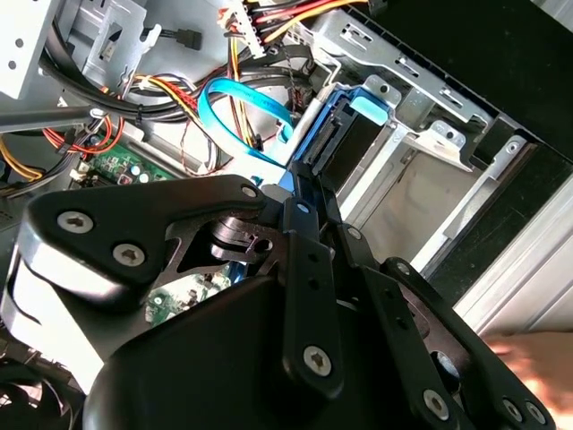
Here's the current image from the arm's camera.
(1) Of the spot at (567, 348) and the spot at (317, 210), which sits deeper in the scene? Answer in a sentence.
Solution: I'd go with the spot at (567, 348).
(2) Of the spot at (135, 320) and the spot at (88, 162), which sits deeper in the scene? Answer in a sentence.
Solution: I'd go with the spot at (88, 162).
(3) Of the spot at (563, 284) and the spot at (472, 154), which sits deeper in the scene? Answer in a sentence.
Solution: I'd go with the spot at (563, 284).
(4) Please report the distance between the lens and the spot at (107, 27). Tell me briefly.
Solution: Close to 239 mm.
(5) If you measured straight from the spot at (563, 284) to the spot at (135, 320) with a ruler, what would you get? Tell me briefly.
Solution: Close to 414 mm.
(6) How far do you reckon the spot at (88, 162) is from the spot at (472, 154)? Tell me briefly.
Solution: approx 304 mm
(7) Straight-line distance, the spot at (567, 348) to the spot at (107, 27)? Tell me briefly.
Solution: Somewhere around 490 mm.
